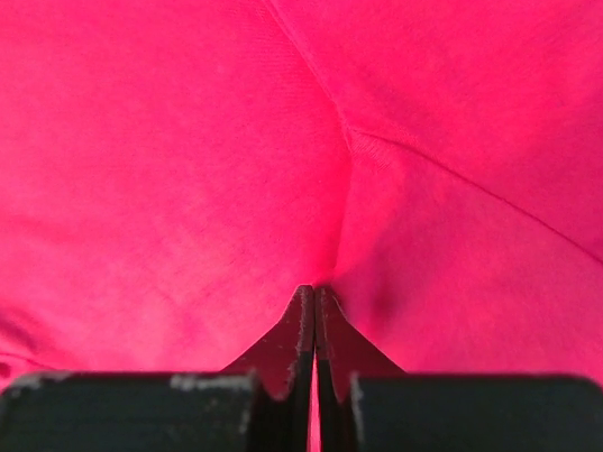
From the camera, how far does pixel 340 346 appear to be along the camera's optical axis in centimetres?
9.2

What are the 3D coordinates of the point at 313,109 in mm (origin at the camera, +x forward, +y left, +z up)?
(139, -4, 37)

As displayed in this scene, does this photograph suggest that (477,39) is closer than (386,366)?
No

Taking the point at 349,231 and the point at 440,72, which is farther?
the point at 349,231

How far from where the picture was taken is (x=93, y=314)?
18.8 centimetres

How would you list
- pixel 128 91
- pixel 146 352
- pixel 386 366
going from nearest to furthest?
pixel 386 366, pixel 128 91, pixel 146 352

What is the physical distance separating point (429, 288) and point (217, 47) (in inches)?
4.24

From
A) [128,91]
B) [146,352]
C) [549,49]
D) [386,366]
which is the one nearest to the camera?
[386,366]

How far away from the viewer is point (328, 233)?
157 mm

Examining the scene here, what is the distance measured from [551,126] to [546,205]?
2.6 cm

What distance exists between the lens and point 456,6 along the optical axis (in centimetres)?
12.0

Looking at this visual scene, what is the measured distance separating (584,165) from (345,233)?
0.078 m

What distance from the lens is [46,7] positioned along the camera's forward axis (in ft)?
0.450

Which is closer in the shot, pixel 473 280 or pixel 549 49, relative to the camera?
pixel 549 49

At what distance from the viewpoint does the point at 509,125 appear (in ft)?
0.426

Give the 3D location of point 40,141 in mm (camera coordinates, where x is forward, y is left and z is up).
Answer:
(157, 91, 29)

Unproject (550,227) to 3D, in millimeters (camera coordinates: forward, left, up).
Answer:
(141, -82, 0)

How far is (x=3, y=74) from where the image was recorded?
0.487 ft

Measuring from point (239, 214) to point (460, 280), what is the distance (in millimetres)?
82

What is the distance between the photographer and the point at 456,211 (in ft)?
0.474

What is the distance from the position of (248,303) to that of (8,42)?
4.68 inches

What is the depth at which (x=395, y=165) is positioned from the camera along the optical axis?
14.0cm

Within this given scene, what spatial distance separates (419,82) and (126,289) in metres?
0.136
